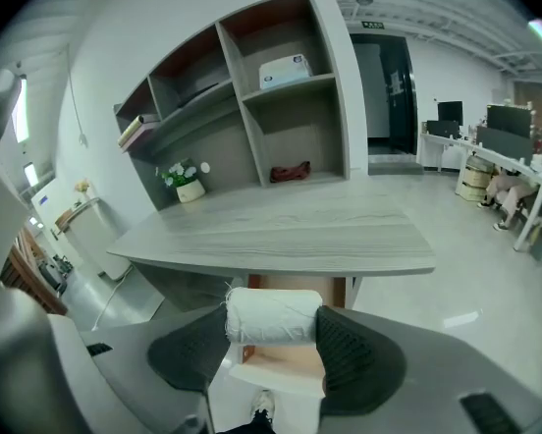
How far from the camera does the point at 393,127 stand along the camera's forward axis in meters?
2.33

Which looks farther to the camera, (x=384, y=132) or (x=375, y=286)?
(x=384, y=132)

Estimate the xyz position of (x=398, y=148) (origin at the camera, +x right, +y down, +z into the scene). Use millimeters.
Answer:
(2625, -1510, 2402)

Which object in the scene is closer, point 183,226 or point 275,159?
point 183,226

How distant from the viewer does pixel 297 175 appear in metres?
0.46

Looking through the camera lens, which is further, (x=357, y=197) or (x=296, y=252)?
(x=357, y=197)

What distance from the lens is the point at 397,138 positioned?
2.33 meters

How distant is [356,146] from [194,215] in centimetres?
55.6

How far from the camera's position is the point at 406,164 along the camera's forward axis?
6.812ft

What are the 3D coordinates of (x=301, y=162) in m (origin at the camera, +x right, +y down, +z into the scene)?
(0.105, -0.190, 0.495)

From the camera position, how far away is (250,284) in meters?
0.26

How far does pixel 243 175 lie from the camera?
583mm

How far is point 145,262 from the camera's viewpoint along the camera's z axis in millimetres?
297

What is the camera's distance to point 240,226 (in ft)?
0.95

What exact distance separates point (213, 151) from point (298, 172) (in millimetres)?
358

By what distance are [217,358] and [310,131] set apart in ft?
1.77

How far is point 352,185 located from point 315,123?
0.787 feet

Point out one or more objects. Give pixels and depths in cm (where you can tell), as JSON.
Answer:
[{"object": "open wooden drawer", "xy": [282, 362]}, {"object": "grey desk", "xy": [280, 239], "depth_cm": 22.1}, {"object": "flower pot", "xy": [189, 189], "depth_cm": 59.6}, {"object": "white box", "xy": [286, 72]}, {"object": "small white roll", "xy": [273, 315], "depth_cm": 8.2}]
